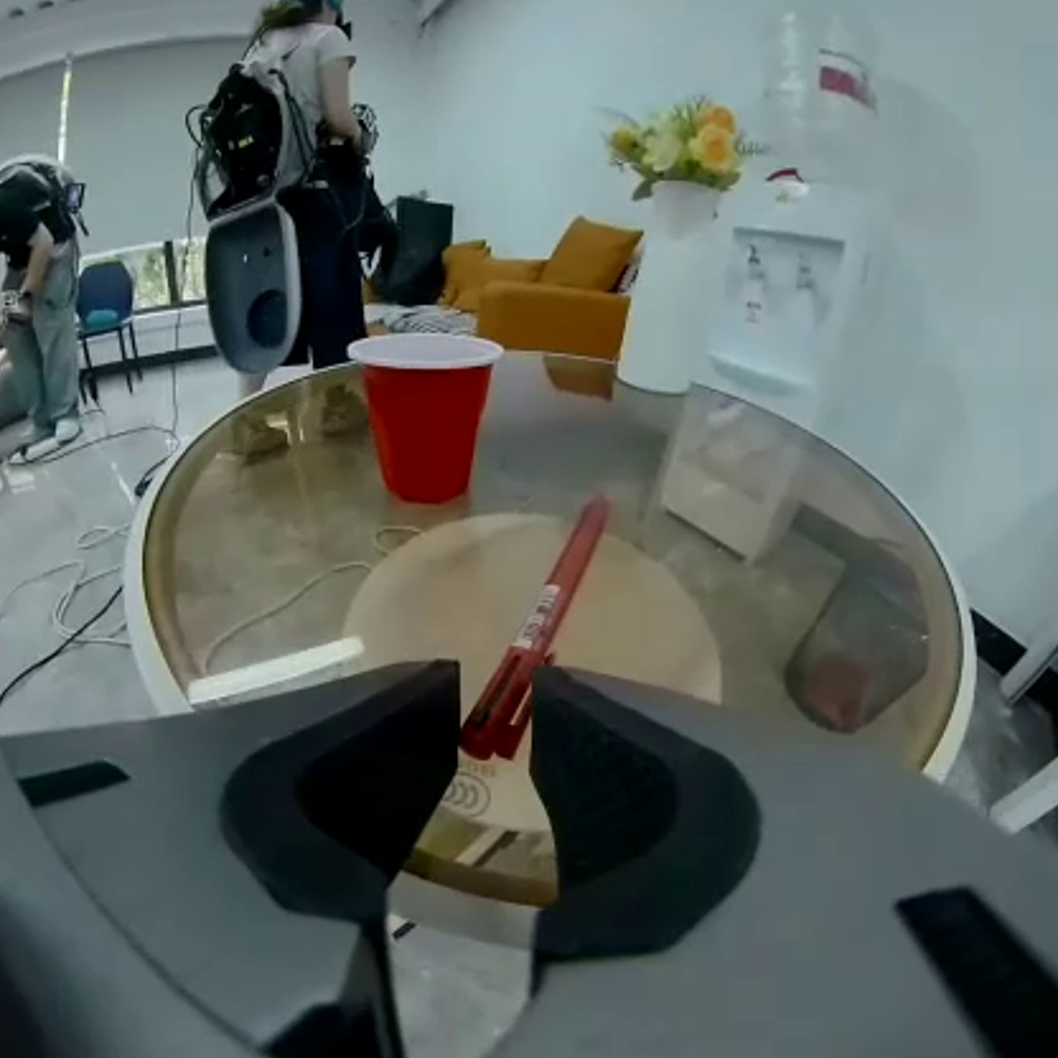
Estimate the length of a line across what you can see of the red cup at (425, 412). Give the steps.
Actual span ≈ 9.2 cm
Edge pixels: (425, 334), (425, 502)
Apparent span = 502 - 334 = 168 px
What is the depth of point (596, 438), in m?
0.300
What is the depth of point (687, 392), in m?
0.445
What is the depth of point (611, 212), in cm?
128.6
